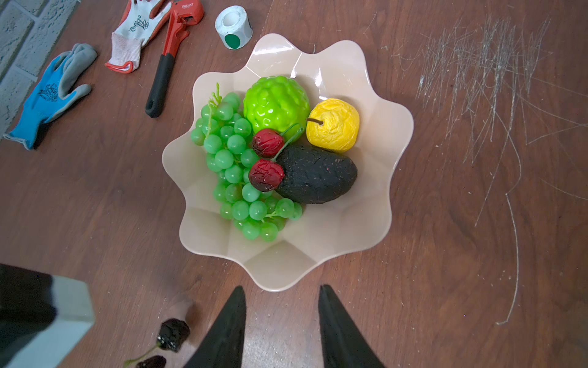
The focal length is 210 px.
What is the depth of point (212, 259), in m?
0.261
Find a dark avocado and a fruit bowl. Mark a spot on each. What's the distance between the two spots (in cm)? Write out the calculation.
Dark avocado: at (321, 173), depth ≈ 19.2 cm
Fruit bowl: at (341, 226), depth ≈ 19.7 cm
Gap across the image ≈ 5.2 cm
Depth gap = 19.7 − 19.2 = 0.5 cm
Distance = √(gap across the image² + depth gap²) = √(5.2² + 0.5²) = 5.2 cm
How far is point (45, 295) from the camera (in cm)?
9.8
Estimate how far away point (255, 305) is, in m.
0.235
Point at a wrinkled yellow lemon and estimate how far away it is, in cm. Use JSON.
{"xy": [333, 136], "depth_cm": 19.6}
